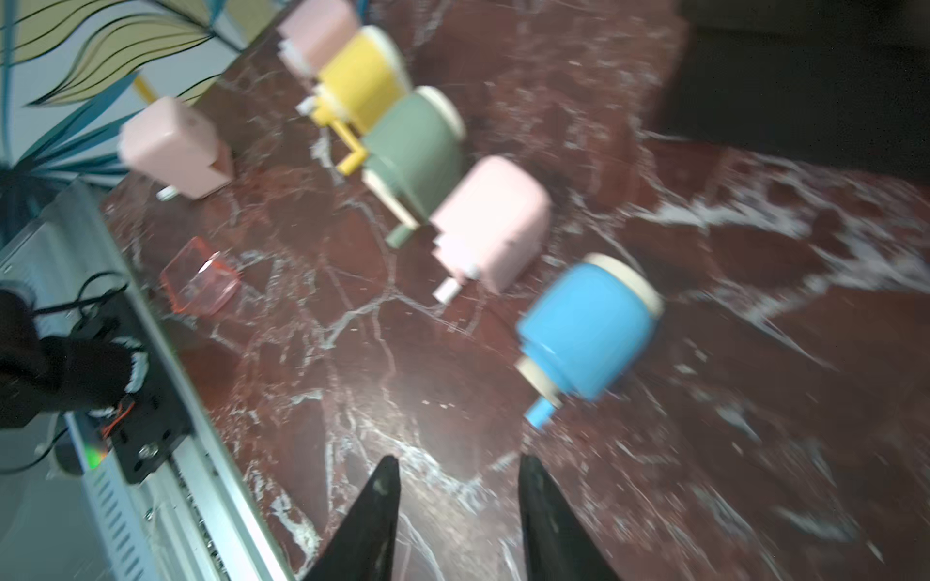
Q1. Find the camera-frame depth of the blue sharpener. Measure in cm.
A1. 17.3 cm

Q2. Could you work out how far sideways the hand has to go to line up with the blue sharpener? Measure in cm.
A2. right: 6.8 cm

